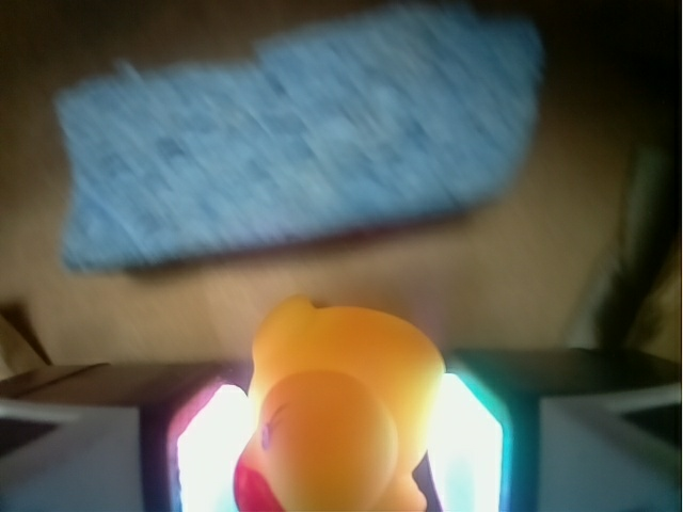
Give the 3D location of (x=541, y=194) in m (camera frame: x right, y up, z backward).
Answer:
(0.041, 0.013, -0.065)

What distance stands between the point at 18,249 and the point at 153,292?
0.111 ft

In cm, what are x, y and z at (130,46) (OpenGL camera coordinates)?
(-3.9, 4.3, -6.6)

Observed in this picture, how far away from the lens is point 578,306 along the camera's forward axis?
0.063 metres

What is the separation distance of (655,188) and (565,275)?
0.027m

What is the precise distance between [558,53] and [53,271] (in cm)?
11.1

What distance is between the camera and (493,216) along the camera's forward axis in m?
0.065

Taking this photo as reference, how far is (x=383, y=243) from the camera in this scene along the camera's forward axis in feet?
0.218

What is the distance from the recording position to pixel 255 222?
0.224 ft

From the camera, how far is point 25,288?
0.230 ft

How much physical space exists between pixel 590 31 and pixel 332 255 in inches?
2.67

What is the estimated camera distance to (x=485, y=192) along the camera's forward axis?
0.215 feet

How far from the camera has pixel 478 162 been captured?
65 mm

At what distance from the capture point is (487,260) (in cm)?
6.5

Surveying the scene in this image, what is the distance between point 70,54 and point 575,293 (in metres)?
0.111

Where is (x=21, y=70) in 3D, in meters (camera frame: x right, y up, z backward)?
(-0.066, 0.041, -0.068)

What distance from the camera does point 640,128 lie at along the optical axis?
64mm
